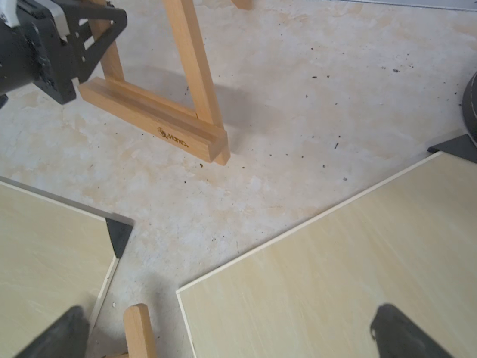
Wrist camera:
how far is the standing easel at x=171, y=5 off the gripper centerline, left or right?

Around 0.048 meters to the left.

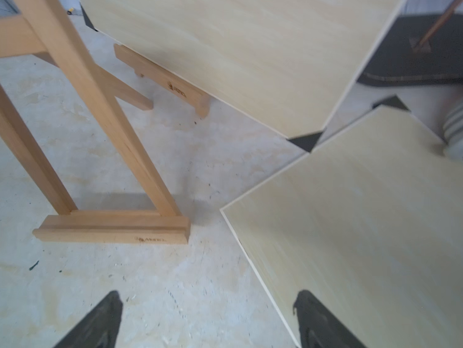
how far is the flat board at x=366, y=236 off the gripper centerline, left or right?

Around 0.188 meters to the right.

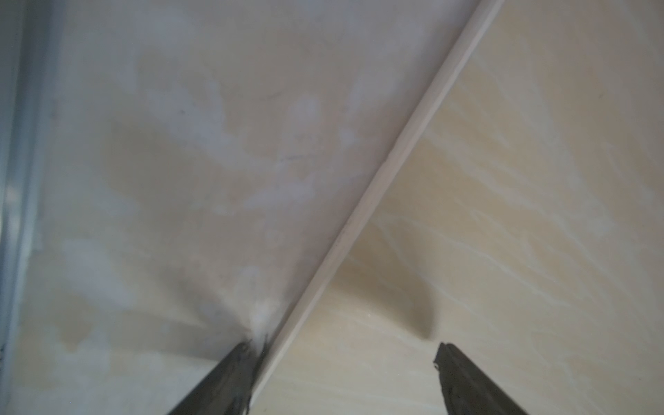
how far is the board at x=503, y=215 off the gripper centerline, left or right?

Around 0.064 meters to the right.

